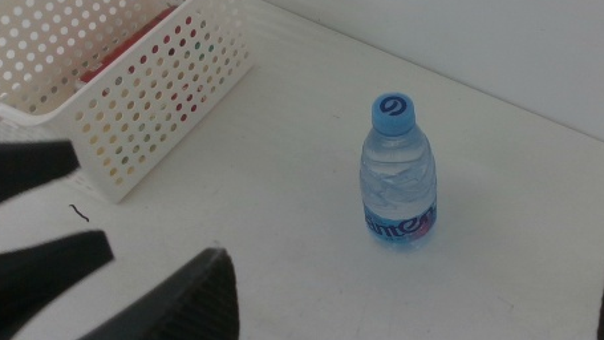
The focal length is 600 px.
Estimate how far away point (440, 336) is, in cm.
50.2
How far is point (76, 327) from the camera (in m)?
0.517
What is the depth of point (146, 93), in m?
0.559
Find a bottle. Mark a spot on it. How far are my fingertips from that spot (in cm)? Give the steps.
Where the fingertips would meet: pixel (419, 292), depth ≈ 11.9 cm
Bottle: pixel (396, 160), depth ≈ 45.4 cm
Ahead = object depth - fingertip depth = 45.4 - 11.9 = 33.5 cm
Right of the fingertips ≈ 0.1 cm
Down from the fingertips ≈ -1.1 cm
Distance = √(ahead² + right² + down²) = √(33.5² + 0.1² + (-1.1)²) = 33.5 cm
